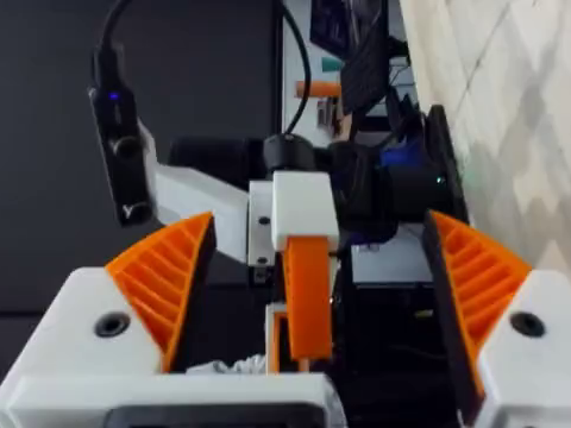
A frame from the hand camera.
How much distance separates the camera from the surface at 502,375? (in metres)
The distance between the lens and the surface at 502,375 is 0.094 metres.
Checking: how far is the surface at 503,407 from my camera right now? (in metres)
The distance from the camera to the surface at 503,407 is 0.089 metres.
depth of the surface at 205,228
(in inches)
In this image, the depth of the surface at 205,228 is roughly 6.5 inches.
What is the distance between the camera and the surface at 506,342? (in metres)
The camera sees the surface at 506,342 at a depth of 0.102 metres.
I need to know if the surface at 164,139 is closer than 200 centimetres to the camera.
No
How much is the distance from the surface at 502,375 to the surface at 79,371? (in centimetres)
The Euclidean distance from the surface at 502,375 to the surface at 79,371 measures 9.6 centimetres.
